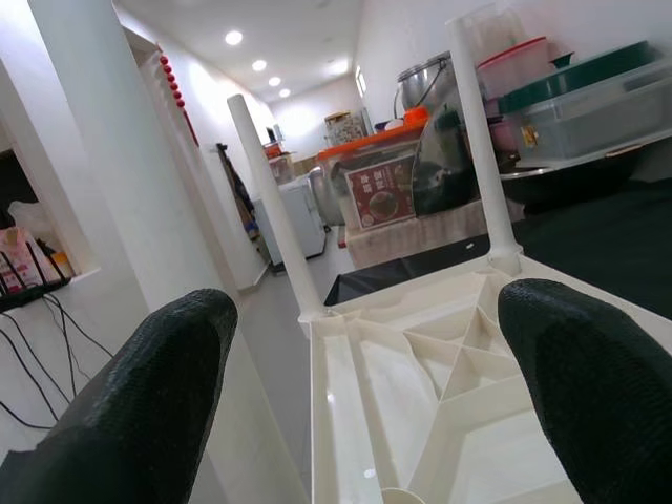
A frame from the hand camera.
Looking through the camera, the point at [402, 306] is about 64.5 cm away.
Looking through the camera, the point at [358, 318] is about 63.0 cm away.
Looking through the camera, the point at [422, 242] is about 132.5 cm away.
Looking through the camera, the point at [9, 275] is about 148.4 cm away.
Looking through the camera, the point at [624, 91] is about 91.1 cm away.
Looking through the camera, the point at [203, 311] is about 8.5 cm away.
